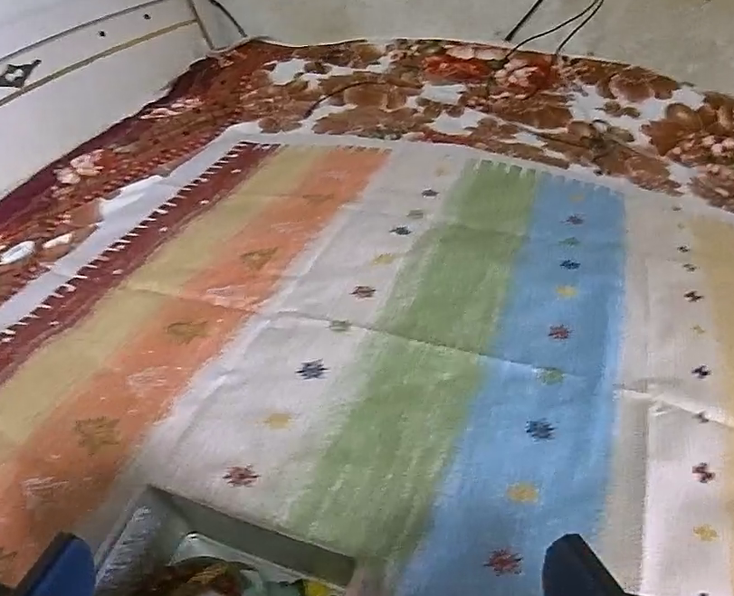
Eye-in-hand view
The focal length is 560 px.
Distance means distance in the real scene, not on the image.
point 599,303 to point 424,588 dist	343 millimeters
point 316,48 to point 675,192 dist	861 millimeters
point 467,187 to point 238,249 dist	311 millimeters
